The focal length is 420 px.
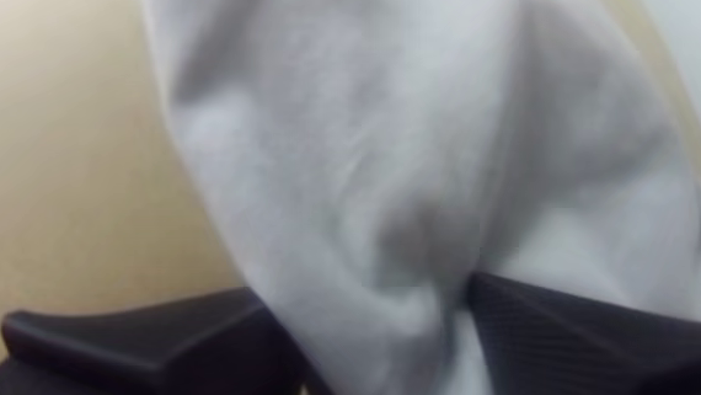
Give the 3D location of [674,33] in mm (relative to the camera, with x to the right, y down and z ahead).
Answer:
(329, -167, 315)

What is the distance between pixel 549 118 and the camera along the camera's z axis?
111 mm

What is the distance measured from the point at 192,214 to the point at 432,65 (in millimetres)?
72

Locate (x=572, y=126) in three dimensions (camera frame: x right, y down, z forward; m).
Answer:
(0.066, -0.021, 0.113)

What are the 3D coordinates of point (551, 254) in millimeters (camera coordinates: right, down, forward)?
(55, 16, 107)

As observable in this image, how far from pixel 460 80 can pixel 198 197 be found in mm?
73

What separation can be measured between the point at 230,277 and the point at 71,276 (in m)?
0.044

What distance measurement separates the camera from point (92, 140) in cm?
9.9

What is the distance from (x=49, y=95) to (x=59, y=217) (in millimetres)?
35

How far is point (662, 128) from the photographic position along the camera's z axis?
0.379 feet

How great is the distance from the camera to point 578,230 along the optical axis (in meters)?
0.109

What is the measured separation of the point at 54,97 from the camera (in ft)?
0.316

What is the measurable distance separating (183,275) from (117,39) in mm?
71

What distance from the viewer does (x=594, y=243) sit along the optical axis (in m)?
0.108

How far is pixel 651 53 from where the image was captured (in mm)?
225

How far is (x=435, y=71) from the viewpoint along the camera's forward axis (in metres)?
0.096

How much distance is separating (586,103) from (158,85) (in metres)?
0.127

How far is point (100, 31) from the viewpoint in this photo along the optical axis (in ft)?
0.342
